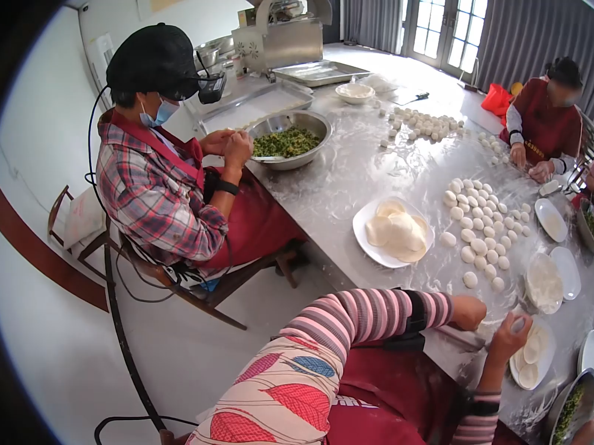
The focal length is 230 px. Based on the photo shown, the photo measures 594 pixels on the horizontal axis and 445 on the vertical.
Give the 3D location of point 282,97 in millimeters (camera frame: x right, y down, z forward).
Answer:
(-87, -598, 979)

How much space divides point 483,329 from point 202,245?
0.657 metres

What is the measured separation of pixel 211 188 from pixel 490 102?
10.657 ft

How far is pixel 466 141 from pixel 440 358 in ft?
2.712

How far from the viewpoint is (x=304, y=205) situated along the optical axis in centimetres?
59.3

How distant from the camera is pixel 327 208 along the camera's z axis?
0.577 m

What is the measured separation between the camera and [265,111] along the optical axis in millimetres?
905

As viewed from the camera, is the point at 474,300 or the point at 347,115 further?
the point at 347,115

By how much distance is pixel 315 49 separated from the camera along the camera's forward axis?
3.712 feet

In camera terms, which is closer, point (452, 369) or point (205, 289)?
point (452, 369)

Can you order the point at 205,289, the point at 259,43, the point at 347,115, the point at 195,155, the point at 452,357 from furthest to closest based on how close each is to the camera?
the point at 259,43 → the point at 347,115 → the point at 205,289 → the point at 195,155 → the point at 452,357

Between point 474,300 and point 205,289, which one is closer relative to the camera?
point 474,300

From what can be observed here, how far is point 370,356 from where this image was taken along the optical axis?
1.311 ft

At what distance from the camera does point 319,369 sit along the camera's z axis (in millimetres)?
183

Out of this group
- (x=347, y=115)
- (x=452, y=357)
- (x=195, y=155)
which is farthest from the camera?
(x=347, y=115)

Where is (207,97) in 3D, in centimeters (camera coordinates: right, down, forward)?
(-18.8, -24.7, 38.4)

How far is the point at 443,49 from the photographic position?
108.42 inches

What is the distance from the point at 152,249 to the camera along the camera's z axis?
1.565 feet

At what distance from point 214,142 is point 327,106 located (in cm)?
54.1

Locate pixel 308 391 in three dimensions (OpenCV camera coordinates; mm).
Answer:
(4, 143, 155)

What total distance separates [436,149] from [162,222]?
86.4 centimetres

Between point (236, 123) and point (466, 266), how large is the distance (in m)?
0.958

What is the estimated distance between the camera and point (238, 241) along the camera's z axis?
0.648m
